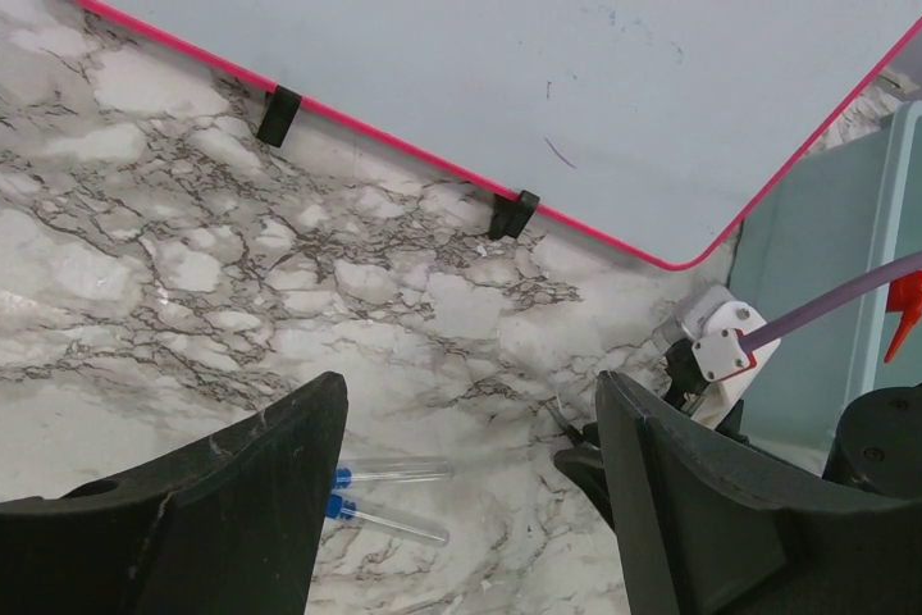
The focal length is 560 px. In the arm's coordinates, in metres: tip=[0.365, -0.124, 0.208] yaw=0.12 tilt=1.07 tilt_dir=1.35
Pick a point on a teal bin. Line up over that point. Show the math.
Teal bin: pixel (885, 197)
Spot straight below the gripper: (306, 377)
Error right in the image ≈ 0.359 m
Error up in the image ≈ 0.123 m
Image right, in the arm's axes = (cos(yaw), sin(yaw)) = (cos(0.12), sin(0.12)) = (0.993, 0.120)
Image up, in the arm's axes = (-sin(yaw), cos(yaw)) = (-0.120, 0.993)
Move = error right × image right + error up × image up = 0.359 × (0.993, 0.120) + 0.123 × (-0.120, 0.993) = (0.342, 0.165) m
New position = tip + move = (0.365, -0.124) + (0.342, 0.165) = (0.707, 0.041) m
Distance to move = √(0.342² + 0.165²) = 0.380 m
Lined up to begin with (within 0.02 m)? 0.380 ≥ 0.02, so no
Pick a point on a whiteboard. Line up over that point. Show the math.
Whiteboard: pixel (633, 108)
Spot straight below the gripper: (306, 377)
Error right in the image ≈ 0.161 m
Error up in the image ≈ 0.159 m
Image right, in the arm's axes = (cos(yaw), sin(yaw)) = (cos(0.12), sin(0.12)) = (0.993, 0.120)
Image up, in the arm's axes = (-sin(yaw), cos(yaw)) = (-0.120, 0.993)
Move = error right × image right + error up × image up = 0.161 × (0.993, 0.120) + 0.159 × (-0.120, 0.993) = (0.141, 0.177) m
New position = tip + move = (0.365, -0.124) + (0.141, 0.177) = (0.506, 0.053) m
Distance to move = √(0.141² + 0.177²) = 0.226 m
Lined up to begin with (within 0.02 m)? 0.226 ≥ 0.02, so no
